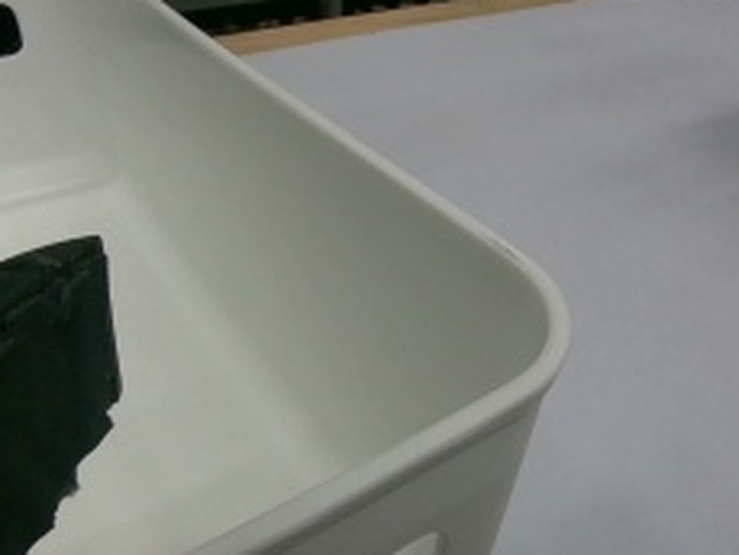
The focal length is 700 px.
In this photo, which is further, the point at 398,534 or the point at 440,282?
the point at 440,282

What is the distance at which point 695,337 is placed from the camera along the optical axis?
24.3cm

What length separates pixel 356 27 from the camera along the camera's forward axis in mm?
560

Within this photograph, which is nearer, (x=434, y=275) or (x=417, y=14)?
(x=434, y=275)

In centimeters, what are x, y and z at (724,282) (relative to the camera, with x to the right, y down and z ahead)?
(13.8, 0.2, 26.8)

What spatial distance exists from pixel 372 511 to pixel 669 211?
0.885 ft

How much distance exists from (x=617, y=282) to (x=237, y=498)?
162 mm

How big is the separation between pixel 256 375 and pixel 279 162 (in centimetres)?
7.6

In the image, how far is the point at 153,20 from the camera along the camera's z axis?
212 mm

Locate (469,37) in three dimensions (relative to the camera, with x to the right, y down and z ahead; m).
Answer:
(0.072, -0.173, 0.493)

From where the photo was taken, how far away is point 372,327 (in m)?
0.153

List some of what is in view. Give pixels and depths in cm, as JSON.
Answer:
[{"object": "bin", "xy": [195, 256], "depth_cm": 24.2}]

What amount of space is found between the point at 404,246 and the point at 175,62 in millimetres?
114

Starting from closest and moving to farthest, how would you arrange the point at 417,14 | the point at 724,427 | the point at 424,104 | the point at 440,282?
the point at 440,282
the point at 724,427
the point at 424,104
the point at 417,14

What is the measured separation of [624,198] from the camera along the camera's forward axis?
318 millimetres

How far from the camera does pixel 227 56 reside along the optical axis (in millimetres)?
177

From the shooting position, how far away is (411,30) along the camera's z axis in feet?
1.652

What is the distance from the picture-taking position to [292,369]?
198 mm
